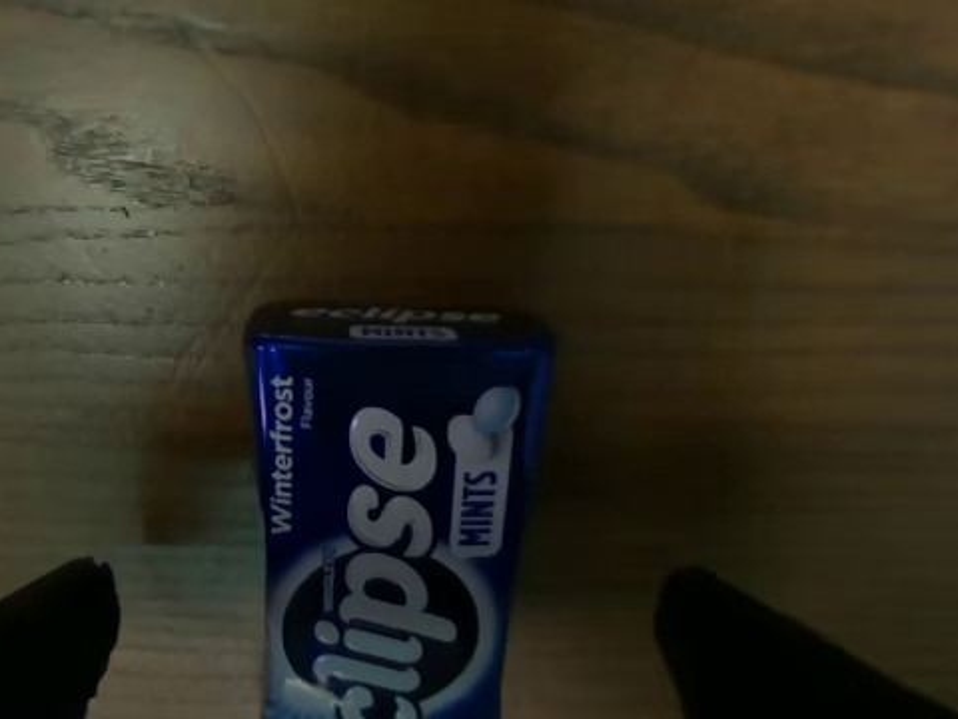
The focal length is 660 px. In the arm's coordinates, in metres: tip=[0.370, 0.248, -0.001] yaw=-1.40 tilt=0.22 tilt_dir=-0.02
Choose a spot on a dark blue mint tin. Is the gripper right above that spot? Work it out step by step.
Dark blue mint tin: pixel (400, 390)
Going straight down, the gripper lands at: (395, 566)
Error right in the picture ≈ -0.001 m
Error up in the picture ≈ 0.031 m
Picture right, in the arm's axes = (cos(yaw), sin(yaw)) = (cos(-1.40), sin(-1.40)) = (0.170, -0.985)
Picture up, in the arm's axes = (-sin(yaw), cos(yaw)) = (0.985, 0.170)
Move = error right × picture right + error up × picture up = -0.001 × (0.170, -0.985) + 0.031 × (0.985, 0.170) = (0.030, 0.006) m
New position = tip + move = (0.370, 0.248) + (0.030, 0.006) = (0.400, 0.254) m
Length of the move = √(0.030² + 0.006²) = 0.031 m
Lined up (within 0.02 m)? 0.031 ≥ 0.02, so no
